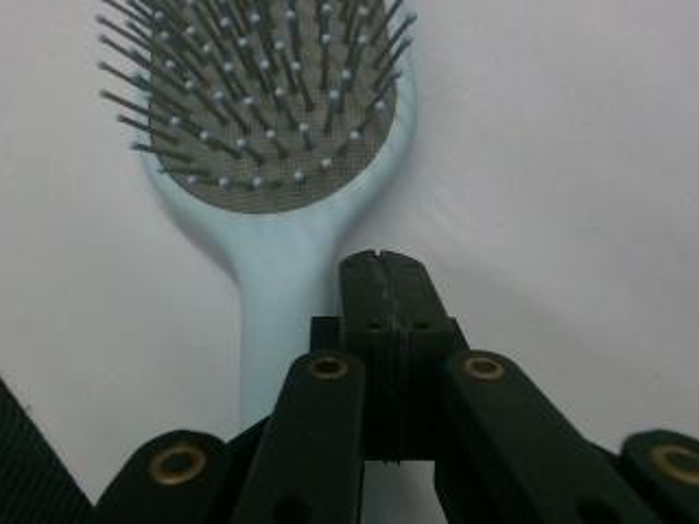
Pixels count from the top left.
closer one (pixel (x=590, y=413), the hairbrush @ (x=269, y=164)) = The hairbrush @ (x=269, y=164).
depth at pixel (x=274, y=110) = 10cm.
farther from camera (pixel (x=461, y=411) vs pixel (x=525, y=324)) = Pixel (x=525, y=324).
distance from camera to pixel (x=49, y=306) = 13cm.
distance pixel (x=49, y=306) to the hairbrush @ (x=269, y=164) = 8cm.
